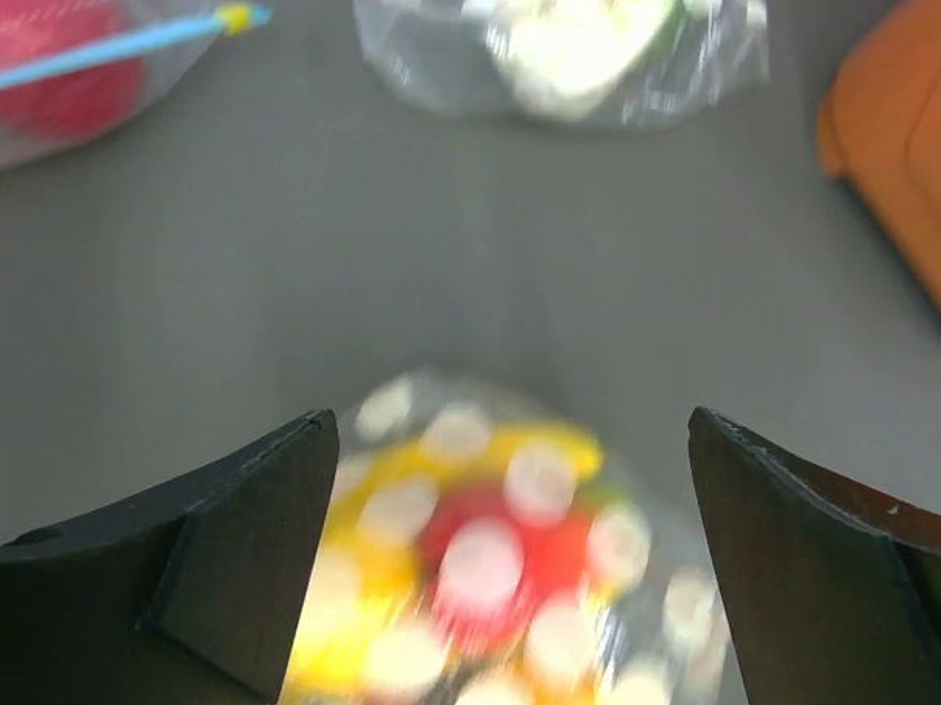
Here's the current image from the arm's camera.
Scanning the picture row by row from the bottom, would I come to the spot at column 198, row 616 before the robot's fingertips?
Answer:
yes
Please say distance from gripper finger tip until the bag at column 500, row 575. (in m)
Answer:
0.098
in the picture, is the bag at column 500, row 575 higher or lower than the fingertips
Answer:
lower
